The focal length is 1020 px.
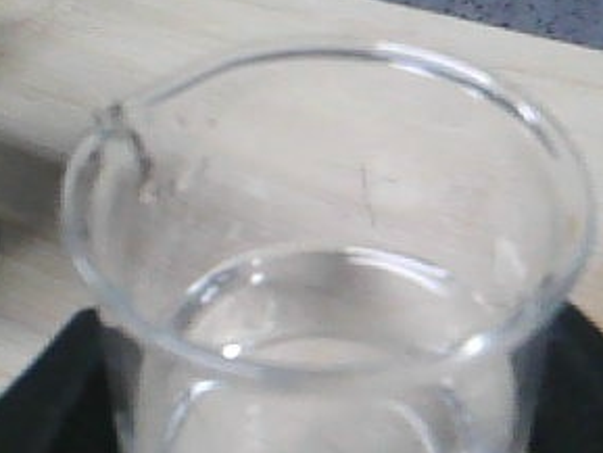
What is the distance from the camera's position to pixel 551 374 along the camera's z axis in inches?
3.92

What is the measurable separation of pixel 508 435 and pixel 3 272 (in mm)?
128

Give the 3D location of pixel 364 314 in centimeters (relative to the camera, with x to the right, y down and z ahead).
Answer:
(1.0, 1.3, 15.7)

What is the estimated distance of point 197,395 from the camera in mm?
111

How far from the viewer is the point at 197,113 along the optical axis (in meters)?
0.13

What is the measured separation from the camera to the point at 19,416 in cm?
9.4

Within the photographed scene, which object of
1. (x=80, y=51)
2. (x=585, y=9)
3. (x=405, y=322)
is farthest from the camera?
(x=585, y=9)

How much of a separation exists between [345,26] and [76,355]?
0.18 m

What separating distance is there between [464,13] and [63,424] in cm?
23.9

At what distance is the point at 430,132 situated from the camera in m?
0.17

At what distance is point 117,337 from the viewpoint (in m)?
0.11

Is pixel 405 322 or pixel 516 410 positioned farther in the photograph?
pixel 405 322

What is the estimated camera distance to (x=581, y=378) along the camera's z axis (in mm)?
95

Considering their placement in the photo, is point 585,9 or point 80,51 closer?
point 80,51

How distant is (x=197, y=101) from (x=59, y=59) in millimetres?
153

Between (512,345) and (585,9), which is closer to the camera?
(512,345)

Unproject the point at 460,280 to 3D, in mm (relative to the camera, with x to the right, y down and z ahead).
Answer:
(25, 8, 160)

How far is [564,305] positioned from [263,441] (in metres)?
0.04

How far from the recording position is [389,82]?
14.0 cm

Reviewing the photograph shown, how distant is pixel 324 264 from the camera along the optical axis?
15.8 centimetres

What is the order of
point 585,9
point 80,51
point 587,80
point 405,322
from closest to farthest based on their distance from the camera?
point 405,322 → point 587,80 → point 80,51 → point 585,9

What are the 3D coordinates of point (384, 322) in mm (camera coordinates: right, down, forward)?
(13, 14, 157)
